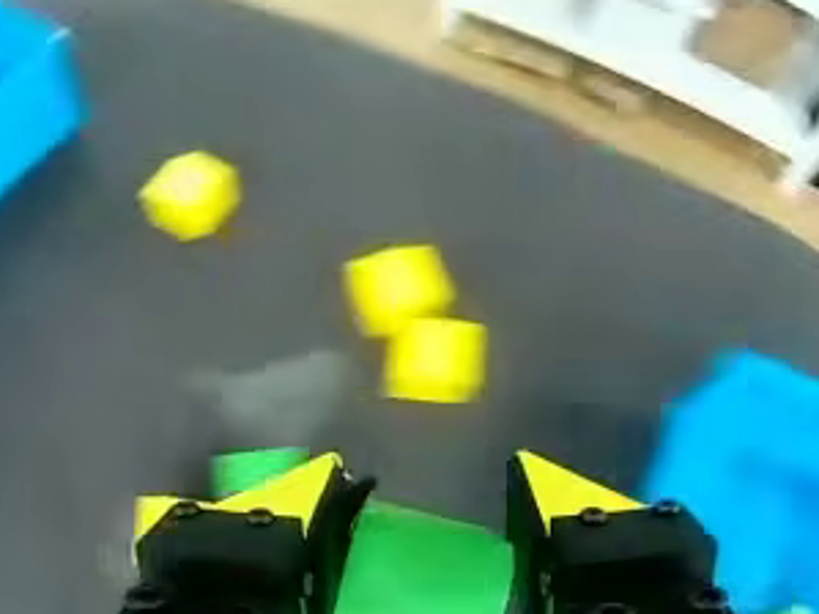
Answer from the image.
Prompt: Ignore everything else; how wide is the small yellow cube at 404,283?
a: 9 centimeters
b: 31 centimeters
c: 5 centimeters
d: 17 centimeters
Response: c

Prompt: How far does the green cube at 425,585 sit from the small yellow cube at 404,283?
a: 6 centimeters
b: 10 centimeters
c: 18 centimeters
Response: c

Prompt: The small yellow cube at 404,283 or the green cube at 425,585, farther from camera?
a: the small yellow cube
b: the green cube
Response: a

